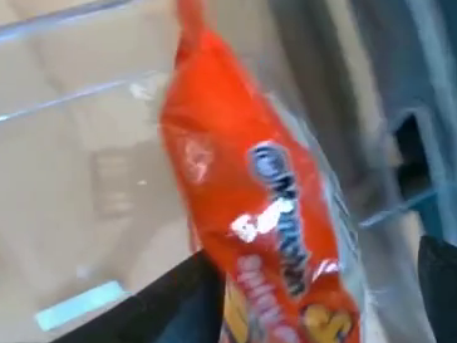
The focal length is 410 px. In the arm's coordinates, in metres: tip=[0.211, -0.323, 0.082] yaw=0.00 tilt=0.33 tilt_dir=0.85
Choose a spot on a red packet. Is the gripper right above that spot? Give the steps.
Red packet: at (260, 259)
Where the gripper would land: (314, 265)
Error right in the picture ≈ -0.018 m
Error up in the picture ≈ 0.007 m
Picture right, in the arm's axes = (cos(yaw), sin(yaw)) = (cos(0.00), sin(0.00)) = (1.000, 0.000)
Picture up, in the arm's axes = (-sin(yaw), cos(yaw)) = (0.000, 1.000)
Move = error right × picture right + error up × picture up = -0.018 × (1.000, 0.000) + 0.007 × (0.000, 1.000) = (-0.018, 0.007) m
Goal = tip + move = (0.211, -0.323) + (-0.018, 0.007) = (0.193, -0.316) m
Length of the move = √((-0.018)² + 0.007²) = 0.019 m
Lined up (within 0.02 m)? 0.019 < 0.02, so yes
